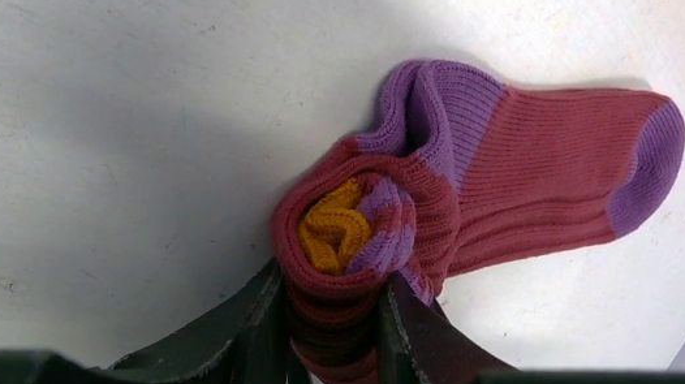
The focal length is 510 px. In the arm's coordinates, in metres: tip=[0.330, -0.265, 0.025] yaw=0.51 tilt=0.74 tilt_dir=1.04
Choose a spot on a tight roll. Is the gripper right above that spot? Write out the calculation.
Tight roll: pixel (354, 241)
Going straight down, the gripper lands at: (334, 268)
Gap right in the picture ≈ 0.000 m
Gap up in the picture ≈ 0.014 m
Picture right, in the arm's axes = (cos(yaw), sin(yaw)) = (cos(0.51), sin(0.51)) = (0.873, 0.488)
Picture up, in the arm's axes = (-sin(yaw), cos(yaw)) = (-0.488, 0.873)
Move = gap right · picture right + gap up · picture up = 0.000 · (0.873, 0.488) + 0.014 · (-0.488, 0.873) = (-0.007, 0.012) m
Target = tip + move = (0.330, -0.265) + (-0.007, 0.012) = (0.323, -0.253) m
Distance to move = √((-0.007)² + 0.012²) = 0.014 m
Lined up (within 0.02 m)? 0.014 < 0.02, so yes
